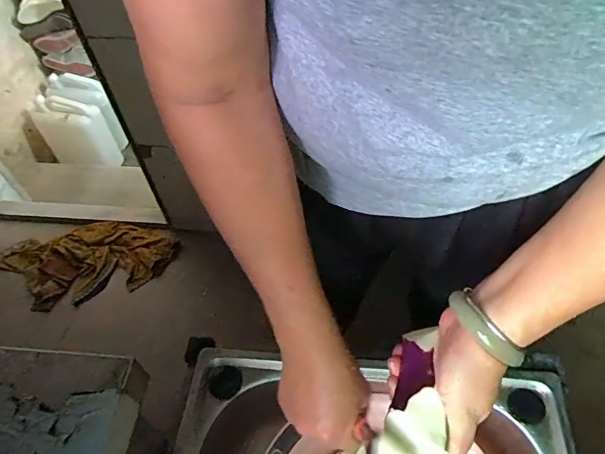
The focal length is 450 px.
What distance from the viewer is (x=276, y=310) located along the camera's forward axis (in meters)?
0.38

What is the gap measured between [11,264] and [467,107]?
1.58 meters

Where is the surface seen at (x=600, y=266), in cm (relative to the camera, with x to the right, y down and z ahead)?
(19.2, 2.5, 28.7)

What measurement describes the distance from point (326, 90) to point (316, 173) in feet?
0.45

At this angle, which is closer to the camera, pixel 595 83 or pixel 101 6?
pixel 595 83

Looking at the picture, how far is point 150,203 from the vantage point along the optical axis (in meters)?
2.03

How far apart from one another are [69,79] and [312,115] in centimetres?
199.5

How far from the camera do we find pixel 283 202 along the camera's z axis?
14.13 inches

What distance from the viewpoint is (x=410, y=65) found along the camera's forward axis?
18.2 cm

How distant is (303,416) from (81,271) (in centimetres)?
121.5

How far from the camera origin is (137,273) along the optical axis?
4.531 ft

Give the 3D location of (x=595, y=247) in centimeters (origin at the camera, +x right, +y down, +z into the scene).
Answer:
(19.0, 1.3, 28.8)

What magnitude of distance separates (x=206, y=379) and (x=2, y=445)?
0.775 feet

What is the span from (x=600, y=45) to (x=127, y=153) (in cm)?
215.8

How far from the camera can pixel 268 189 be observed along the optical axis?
0.35 meters

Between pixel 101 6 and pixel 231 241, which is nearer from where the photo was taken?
pixel 231 241

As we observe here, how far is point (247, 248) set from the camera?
36.0cm

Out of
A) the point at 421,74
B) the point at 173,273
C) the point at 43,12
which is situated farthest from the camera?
the point at 43,12

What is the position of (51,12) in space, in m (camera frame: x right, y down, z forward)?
(-0.980, -0.837, 1.771)

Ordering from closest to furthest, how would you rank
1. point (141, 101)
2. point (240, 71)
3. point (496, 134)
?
point (496, 134)
point (240, 71)
point (141, 101)

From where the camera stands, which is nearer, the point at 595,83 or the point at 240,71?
the point at 595,83

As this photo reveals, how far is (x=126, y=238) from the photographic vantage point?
4.753ft

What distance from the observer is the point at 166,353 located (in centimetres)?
138.3
